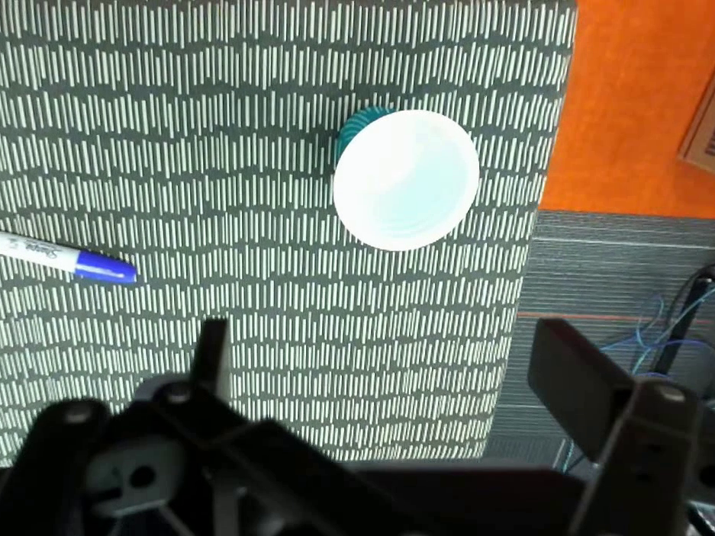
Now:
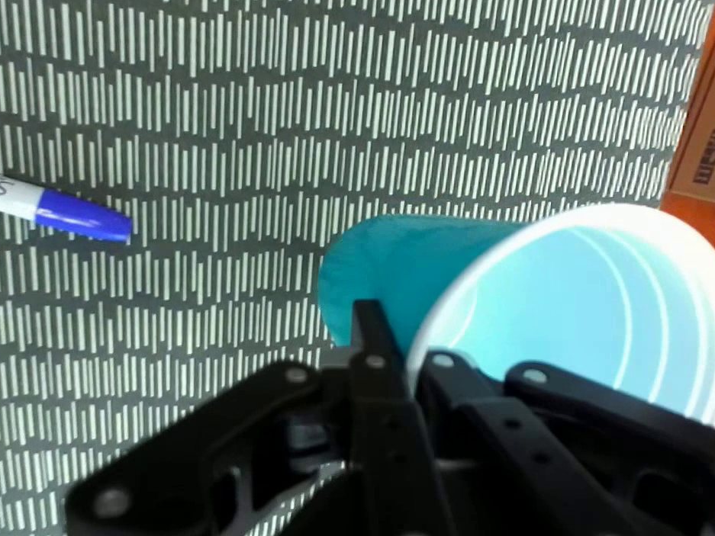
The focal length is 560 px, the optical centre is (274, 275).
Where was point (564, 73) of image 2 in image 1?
hidden
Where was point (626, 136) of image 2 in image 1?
[495, 196]
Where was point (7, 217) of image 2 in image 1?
[59, 269]
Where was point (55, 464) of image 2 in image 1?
hidden
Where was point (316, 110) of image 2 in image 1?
[253, 193]
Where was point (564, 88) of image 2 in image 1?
hidden
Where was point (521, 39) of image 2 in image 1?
hidden
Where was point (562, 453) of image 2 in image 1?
on the gripper
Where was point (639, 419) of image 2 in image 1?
on the gripper
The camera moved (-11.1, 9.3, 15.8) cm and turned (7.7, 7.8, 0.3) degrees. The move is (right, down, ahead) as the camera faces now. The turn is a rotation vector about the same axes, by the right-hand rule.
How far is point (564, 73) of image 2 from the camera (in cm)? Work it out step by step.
In image 1: hidden, so can't triangulate
Depth: about 35.9 cm
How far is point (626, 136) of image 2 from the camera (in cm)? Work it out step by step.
In image 1: (495, 196)
Lens distortion: small
Corrected for the turn = (495, 196) rotated by (-7.7, -7.8, -0.3) degrees = (409, 273)
Shift in x = 409 - 626 = -217 px
Pixels from centre = 409 - 274 = 135 px
Depth = (focal length * move right - pixels from centre * move ahead) / shift = (560 * (-11.1) - 135 * 15.8) / (-217) = (-6216 - 2133) / (-217) = -8349 / (-217) = 38.5 cm
